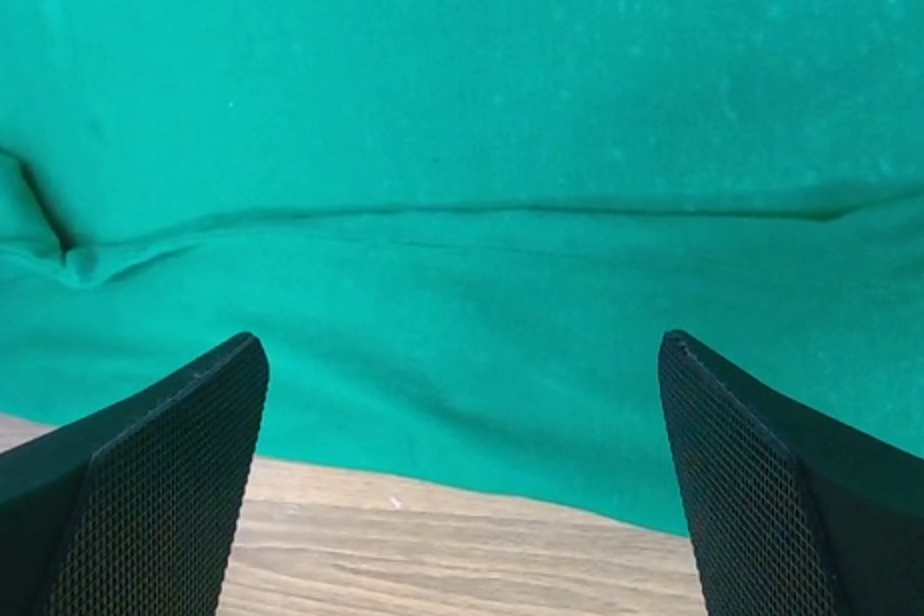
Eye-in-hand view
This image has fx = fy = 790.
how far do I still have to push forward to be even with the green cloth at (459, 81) 11.9 centimeters.
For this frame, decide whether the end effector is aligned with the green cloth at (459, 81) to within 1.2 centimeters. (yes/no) No.
